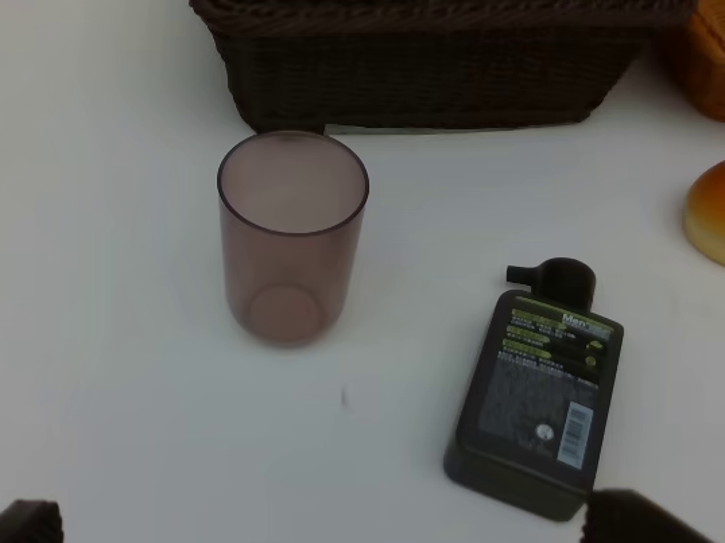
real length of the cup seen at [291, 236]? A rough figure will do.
0.11 m

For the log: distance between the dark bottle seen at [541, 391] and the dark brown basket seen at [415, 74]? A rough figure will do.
0.21 m

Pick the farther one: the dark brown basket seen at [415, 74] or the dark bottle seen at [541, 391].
the dark brown basket

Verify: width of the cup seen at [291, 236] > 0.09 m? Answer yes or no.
no

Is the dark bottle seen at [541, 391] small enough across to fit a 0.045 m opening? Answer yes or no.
no

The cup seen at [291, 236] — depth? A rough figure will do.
0.35 m

